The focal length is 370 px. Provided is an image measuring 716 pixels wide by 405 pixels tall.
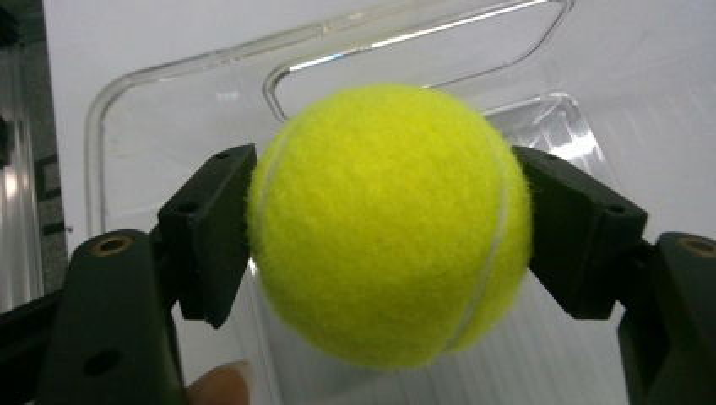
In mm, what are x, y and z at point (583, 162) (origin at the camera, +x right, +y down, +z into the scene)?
(91, -16, 147)

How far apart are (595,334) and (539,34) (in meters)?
0.126

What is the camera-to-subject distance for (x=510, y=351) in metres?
0.131

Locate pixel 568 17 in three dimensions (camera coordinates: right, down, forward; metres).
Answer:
(0.094, -0.083, 0.163)

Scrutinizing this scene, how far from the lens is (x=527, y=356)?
0.429 ft

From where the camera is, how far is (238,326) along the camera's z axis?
0.458ft

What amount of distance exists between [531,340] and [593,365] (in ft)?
0.075

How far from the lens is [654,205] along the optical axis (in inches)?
5.54

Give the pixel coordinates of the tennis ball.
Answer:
(390, 223)

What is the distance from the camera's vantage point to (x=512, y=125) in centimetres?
15.2

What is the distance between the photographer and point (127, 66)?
177 mm

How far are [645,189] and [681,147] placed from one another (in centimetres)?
2.4

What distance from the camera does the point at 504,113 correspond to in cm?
15.3

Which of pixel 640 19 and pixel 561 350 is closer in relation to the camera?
pixel 561 350

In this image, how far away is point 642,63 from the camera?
156 mm

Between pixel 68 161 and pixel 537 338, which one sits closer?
pixel 537 338

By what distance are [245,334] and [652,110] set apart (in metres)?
0.187

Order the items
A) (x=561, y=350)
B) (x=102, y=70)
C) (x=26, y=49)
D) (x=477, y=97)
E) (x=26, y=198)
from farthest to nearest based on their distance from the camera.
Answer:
(x=26, y=49) → (x=26, y=198) → (x=102, y=70) → (x=477, y=97) → (x=561, y=350)
